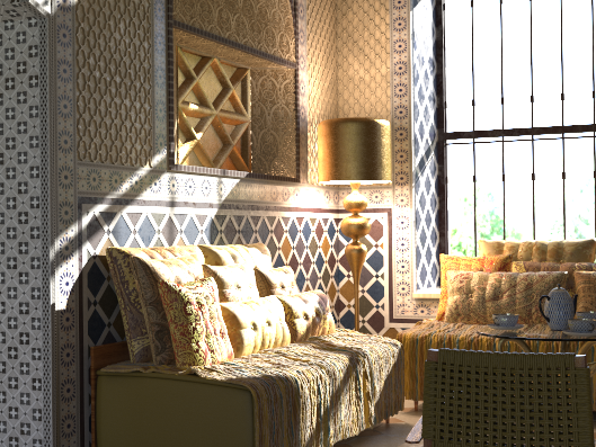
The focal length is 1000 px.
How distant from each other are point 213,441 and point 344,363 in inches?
60.2

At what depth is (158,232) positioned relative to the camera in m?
7.67

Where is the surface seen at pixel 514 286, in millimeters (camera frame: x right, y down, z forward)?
(2043, 597, 9443)

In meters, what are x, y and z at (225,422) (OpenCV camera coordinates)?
(-0.46, 1.27, 6.32)

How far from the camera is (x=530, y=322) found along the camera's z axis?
30.8 ft

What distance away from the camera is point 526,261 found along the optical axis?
977cm

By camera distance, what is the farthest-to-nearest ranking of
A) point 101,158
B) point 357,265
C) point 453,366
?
point 357,265, point 101,158, point 453,366

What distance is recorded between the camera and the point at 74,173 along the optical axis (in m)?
6.72

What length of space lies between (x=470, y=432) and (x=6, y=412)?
3.81 metres

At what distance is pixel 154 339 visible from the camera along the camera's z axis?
678 centimetres

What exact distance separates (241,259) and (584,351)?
2.94 metres

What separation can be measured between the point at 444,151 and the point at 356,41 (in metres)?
1.66

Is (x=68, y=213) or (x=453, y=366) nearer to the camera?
(x=453, y=366)

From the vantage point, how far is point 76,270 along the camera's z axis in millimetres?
6718

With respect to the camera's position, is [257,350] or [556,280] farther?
[556,280]

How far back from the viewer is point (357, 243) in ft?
32.9

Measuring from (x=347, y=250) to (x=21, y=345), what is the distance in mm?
4216

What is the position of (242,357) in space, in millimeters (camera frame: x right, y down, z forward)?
(-399, 967, 7186)

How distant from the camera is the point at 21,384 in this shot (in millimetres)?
6533

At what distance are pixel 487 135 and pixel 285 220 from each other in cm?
289

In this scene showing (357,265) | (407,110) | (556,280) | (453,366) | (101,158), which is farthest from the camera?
(407,110)

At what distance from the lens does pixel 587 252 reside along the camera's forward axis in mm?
9715
